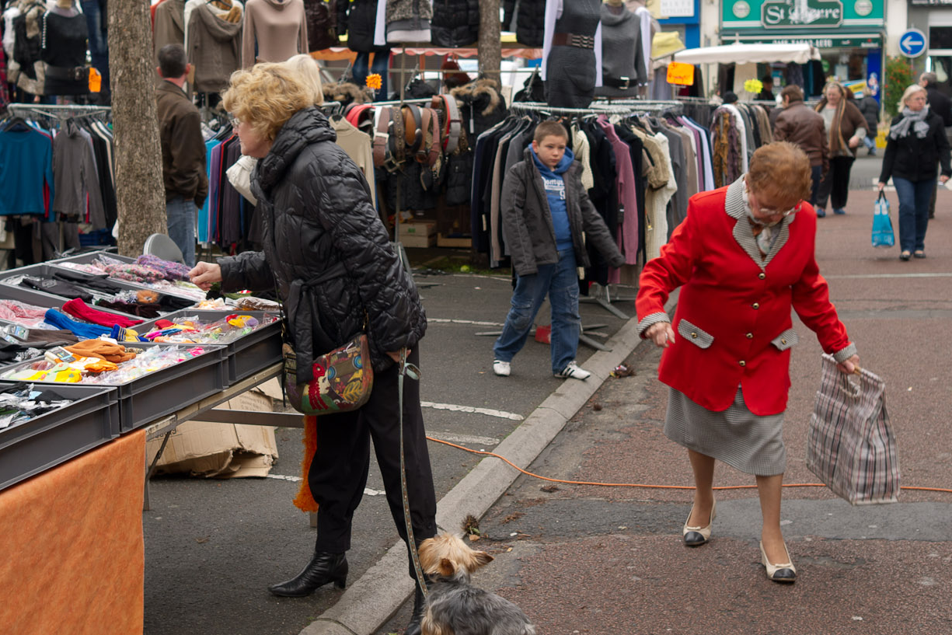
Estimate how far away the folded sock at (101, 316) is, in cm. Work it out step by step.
Edge pixels: (64, 303), (130, 326)
True span ≈ 29.7 cm
Span in pixels = √((130 − 64)² + (326 − 303)²) = 70 px
Focal length ≈ 1170 px
Depth = focal length × true span ÷ span in pixels = 1170 × 29.7 ÷ 70 = 496.4 cm
